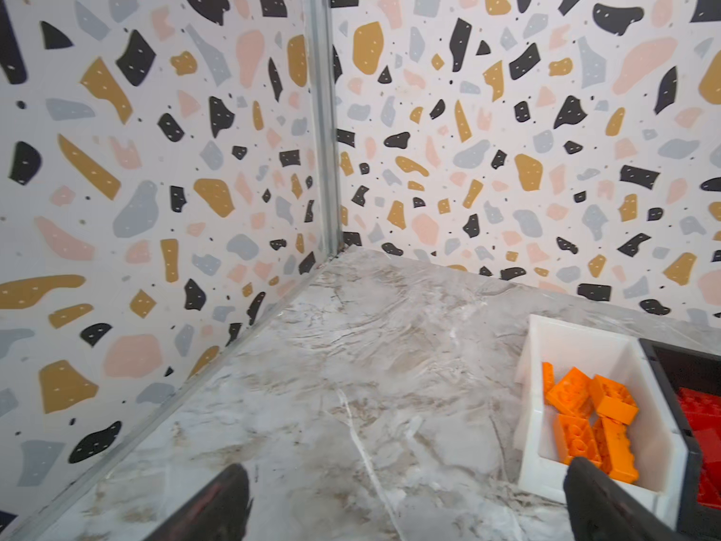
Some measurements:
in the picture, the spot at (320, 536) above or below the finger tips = below
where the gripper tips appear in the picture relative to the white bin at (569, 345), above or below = below
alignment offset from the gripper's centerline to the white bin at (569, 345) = right 0.203 m / down 0.133 m
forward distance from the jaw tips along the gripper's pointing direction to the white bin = 0.262 m
